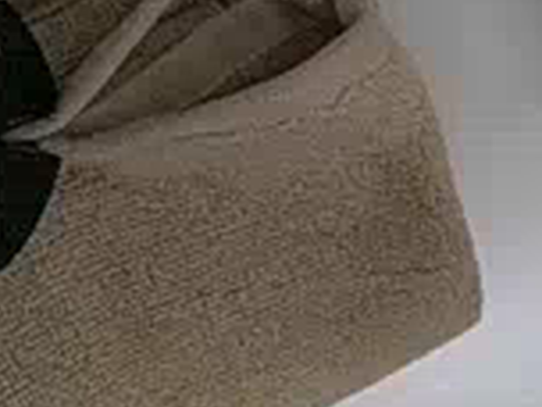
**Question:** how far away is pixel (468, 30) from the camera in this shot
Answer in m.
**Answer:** 0.280 m.

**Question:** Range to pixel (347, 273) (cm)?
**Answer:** 24.4 cm.

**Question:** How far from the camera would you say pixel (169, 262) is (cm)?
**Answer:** 22.5 cm.

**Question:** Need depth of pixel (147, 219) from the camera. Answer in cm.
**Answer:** 22.0 cm.

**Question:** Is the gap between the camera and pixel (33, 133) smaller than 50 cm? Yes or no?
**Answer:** Yes.

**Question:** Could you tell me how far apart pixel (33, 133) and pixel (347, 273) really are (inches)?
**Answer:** 4.2 in.

